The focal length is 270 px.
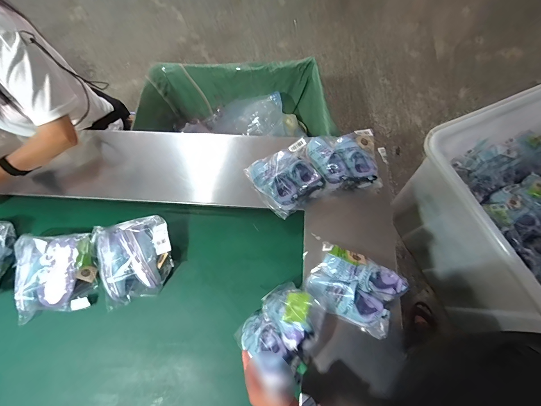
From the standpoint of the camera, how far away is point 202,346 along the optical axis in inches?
27.01

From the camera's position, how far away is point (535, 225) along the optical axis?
107.3 centimetres

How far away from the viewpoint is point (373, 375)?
0.617 m

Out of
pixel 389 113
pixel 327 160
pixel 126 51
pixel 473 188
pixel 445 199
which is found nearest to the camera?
pixel 327 160

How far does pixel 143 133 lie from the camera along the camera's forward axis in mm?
862

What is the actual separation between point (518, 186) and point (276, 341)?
1.238 meters

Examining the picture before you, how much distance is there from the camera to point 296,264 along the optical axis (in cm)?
75.7

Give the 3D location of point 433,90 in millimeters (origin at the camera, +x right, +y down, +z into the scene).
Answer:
(1159, -802, 1895)

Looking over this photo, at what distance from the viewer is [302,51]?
1951 millimetres

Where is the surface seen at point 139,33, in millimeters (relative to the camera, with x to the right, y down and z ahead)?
(-1027, -1321, 2076)

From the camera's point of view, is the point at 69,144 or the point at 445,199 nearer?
the point at 69,144

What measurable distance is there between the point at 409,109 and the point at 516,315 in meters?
1.395

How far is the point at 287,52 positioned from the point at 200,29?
700 millimetres

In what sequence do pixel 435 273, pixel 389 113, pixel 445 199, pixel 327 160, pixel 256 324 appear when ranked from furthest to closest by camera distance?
pixel 389 113, pixel 435 273, pixel 445 199, pixel 327 160, pixel 256 324

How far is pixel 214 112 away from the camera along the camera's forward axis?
4.332ft

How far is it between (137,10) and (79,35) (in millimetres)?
489

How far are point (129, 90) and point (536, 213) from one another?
7.763ft

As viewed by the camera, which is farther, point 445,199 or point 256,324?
point 445,199

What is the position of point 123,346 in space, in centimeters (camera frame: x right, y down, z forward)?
(-38.0, 37.1, 68.8)

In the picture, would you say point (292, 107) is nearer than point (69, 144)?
No

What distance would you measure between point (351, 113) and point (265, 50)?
0.794m

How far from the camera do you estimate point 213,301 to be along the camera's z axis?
716mm

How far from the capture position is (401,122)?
1762 mm
